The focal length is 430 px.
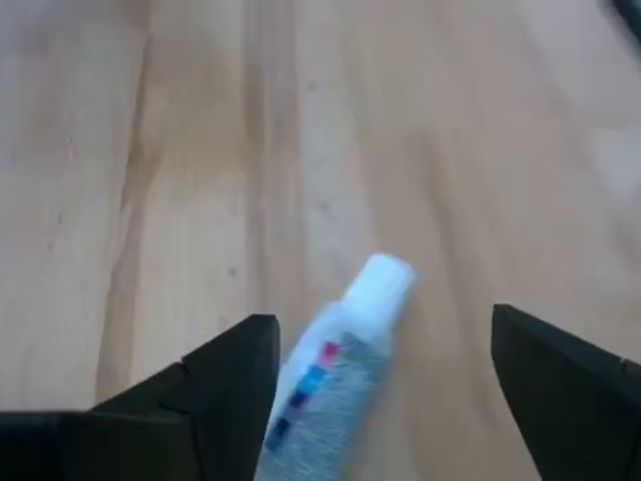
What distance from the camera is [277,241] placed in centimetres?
15.6

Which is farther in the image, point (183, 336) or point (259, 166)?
point (259, 166)

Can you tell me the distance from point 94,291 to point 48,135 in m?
0.081

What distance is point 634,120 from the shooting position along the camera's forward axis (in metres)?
0.175

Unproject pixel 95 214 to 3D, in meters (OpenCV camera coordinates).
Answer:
(-0.084, -0.010, 0.166)

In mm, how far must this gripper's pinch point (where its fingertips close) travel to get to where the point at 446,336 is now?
38

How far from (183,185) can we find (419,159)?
0.093m

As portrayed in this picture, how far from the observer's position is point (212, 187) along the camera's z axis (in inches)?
6.66

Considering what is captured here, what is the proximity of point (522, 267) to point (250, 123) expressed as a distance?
12.2 centimetres

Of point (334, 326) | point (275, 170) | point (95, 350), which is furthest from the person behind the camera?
point (275, 170)

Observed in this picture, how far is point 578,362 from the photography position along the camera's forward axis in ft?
0.233

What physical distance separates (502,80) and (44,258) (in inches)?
7.82

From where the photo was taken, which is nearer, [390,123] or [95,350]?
[95,350]

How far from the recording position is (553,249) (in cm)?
14.8

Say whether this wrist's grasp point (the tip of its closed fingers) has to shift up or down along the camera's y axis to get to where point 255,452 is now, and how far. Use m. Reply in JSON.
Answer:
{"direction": "down", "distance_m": 0.022}

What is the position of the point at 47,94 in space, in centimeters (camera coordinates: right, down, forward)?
(-12.2, -6.6, 20.0)

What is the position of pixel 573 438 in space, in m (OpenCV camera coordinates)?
(0.043, 0.034, 0.071)

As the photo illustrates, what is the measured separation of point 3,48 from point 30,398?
176mm

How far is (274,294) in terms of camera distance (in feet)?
0.479

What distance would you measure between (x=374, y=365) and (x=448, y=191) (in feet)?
0.250

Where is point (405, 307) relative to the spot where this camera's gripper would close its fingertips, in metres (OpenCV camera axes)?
(0.012, 0.002, 0.032)

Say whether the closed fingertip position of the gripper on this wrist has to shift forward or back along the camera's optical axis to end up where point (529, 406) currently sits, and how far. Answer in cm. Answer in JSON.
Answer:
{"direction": "back", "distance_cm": 2.4}

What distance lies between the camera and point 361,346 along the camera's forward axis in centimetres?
11.8

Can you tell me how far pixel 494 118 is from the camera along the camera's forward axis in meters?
0.179

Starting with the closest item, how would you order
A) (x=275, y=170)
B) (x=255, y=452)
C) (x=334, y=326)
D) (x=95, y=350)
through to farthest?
(x=255, y=452)
(x=334, y=326)
(x=95, y=350)
(x=275, y=170)

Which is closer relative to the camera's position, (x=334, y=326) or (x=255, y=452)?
(x=255, y=452)

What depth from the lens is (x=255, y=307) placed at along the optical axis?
144 millimetres
